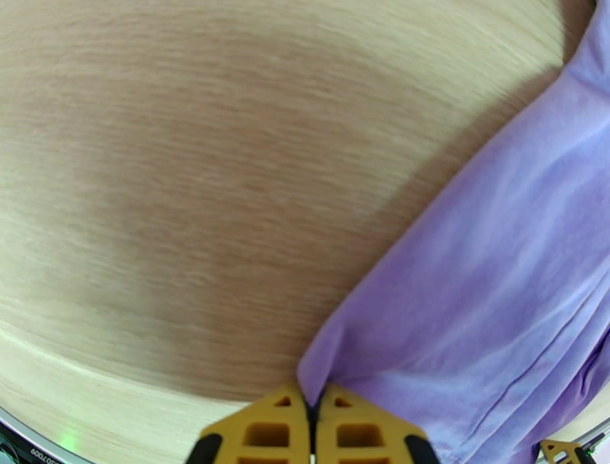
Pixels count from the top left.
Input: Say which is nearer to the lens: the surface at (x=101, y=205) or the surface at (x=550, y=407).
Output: the surface at (x=101, y=205)
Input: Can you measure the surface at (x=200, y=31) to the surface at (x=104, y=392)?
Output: 4.8 inches
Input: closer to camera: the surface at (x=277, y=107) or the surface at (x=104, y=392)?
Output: the surface at (x=277, y=107)
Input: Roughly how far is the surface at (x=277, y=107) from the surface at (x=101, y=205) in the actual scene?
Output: 1.9 inches
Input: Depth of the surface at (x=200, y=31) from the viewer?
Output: 2.2 inches
